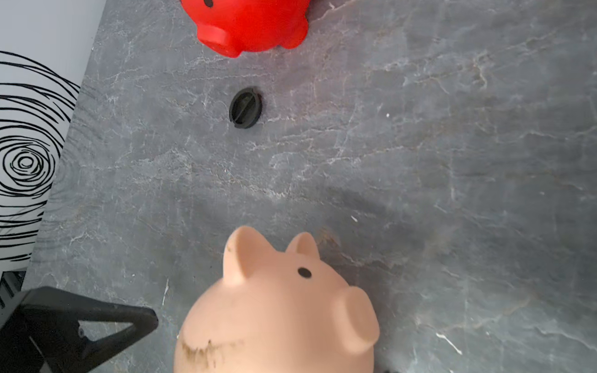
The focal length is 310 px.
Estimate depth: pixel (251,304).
approximately 5.4 inches
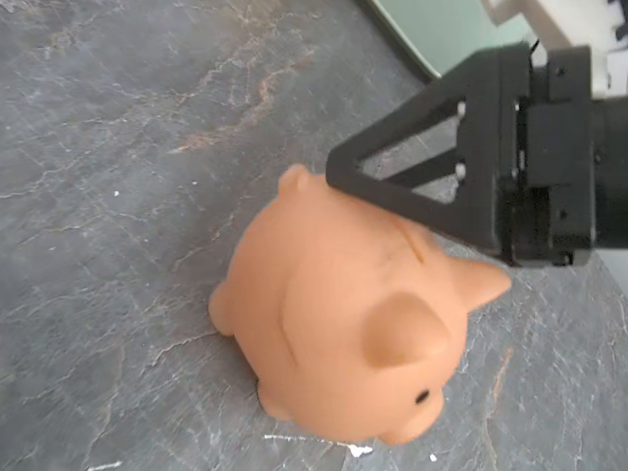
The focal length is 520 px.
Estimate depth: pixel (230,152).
approximately 12.9 inches
